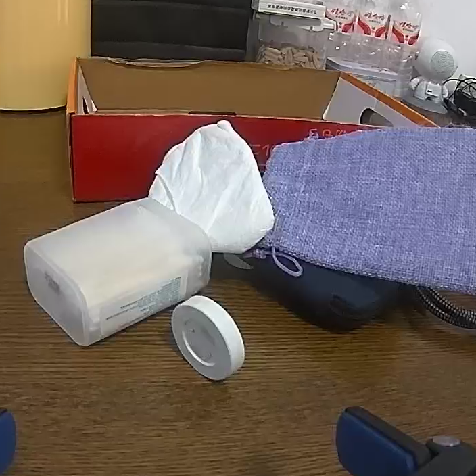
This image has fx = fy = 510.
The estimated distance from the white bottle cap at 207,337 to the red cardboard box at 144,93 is 41.2 cm.
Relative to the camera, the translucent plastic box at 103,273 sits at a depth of 24.9 cm.
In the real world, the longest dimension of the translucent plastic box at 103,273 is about 9.8 cm.
